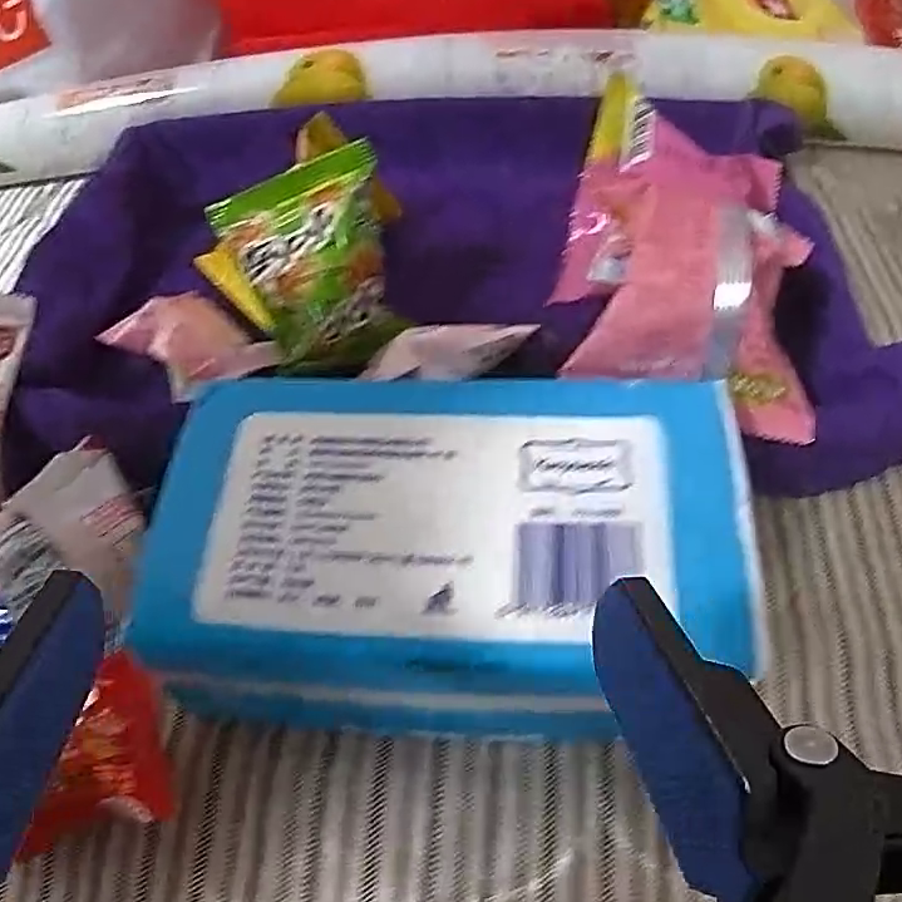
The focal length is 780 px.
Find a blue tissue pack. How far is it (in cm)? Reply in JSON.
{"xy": [358, 555], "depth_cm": 18.5}
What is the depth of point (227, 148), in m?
0.401
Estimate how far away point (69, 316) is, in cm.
31.1
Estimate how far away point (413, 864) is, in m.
0.181
